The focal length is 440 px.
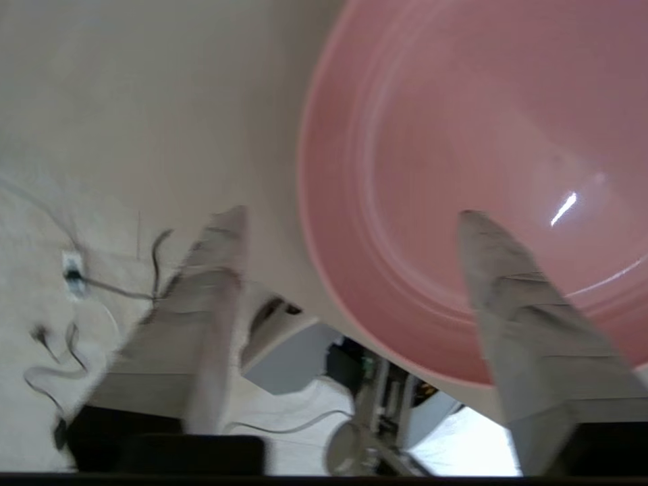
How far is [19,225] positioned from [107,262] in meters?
0.247

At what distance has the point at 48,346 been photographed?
1374 millimetres

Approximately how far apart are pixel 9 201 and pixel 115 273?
32.4cm

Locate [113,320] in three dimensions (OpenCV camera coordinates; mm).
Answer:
(-648, 240, 1330)

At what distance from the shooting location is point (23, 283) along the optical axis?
126.2 centimetres

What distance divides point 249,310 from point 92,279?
1.521 feet

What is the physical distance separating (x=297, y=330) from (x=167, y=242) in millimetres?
451

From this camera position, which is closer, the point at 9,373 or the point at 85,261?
the point at 85,261

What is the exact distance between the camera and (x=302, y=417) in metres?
1.518

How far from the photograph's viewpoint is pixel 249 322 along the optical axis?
1328 millimetres

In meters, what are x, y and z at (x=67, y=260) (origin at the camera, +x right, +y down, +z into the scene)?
(-0.716, 0.048, 1.207)

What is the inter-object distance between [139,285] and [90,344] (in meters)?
0.299

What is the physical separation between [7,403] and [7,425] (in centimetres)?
12.2

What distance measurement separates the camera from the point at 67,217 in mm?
1169

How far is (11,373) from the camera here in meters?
1.427

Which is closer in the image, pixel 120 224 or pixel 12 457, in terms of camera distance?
pixel 120 224

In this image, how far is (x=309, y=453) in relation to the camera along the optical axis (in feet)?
5.301

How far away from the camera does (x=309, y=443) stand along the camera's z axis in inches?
62.46

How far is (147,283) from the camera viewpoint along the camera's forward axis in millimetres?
1270

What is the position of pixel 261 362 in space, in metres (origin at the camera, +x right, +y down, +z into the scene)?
(-0.156, 0.298, 1.092)

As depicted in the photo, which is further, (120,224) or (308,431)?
(308,431)
